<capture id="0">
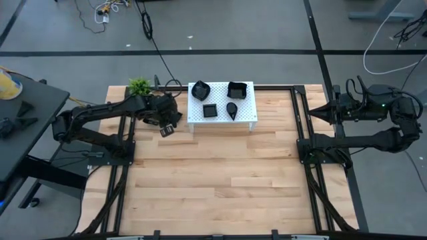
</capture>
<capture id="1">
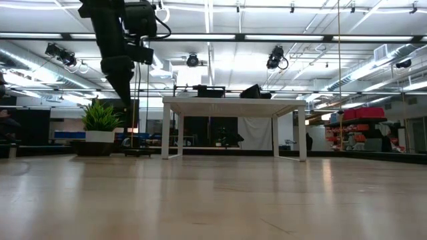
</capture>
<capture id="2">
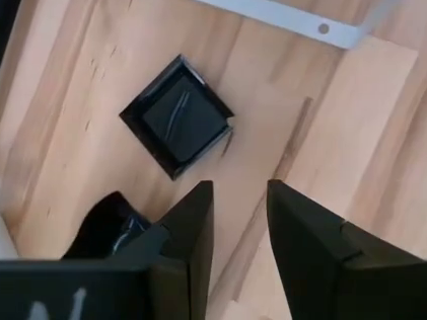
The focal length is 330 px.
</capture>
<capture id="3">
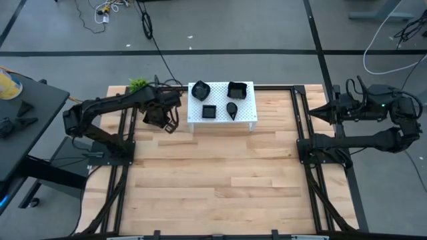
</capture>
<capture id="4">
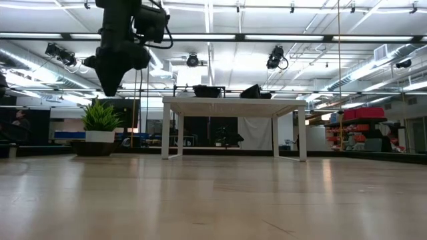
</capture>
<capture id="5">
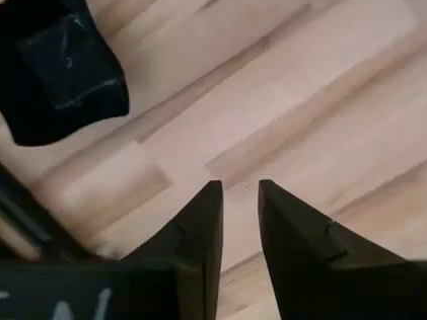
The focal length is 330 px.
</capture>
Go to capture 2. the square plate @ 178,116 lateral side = left
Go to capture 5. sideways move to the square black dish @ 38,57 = left: 5 inches
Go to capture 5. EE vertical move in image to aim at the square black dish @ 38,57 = up
